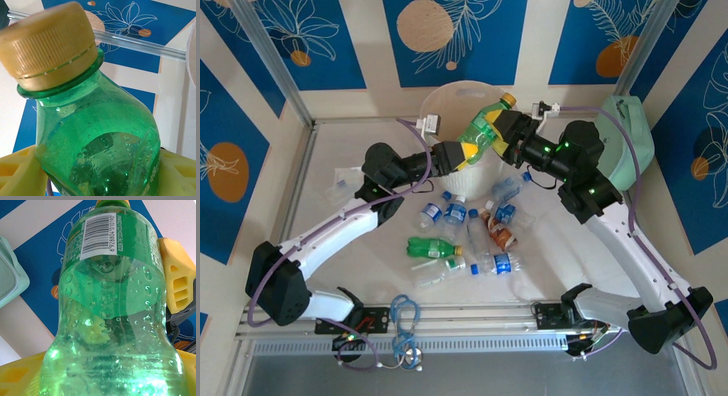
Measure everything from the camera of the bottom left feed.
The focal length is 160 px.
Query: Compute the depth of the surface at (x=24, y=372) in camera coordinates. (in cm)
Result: approx. 7.4 centimeters
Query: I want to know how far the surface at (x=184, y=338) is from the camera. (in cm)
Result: approx. 71.5 centimeters
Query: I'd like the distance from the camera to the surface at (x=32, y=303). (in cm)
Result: approx. 67.3 centimeters
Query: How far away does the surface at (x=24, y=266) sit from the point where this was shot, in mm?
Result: approx. 647 millimeters
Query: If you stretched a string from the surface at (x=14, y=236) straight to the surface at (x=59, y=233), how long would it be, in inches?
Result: approx. 6.7 inches
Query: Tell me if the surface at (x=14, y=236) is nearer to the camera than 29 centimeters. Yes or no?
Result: no
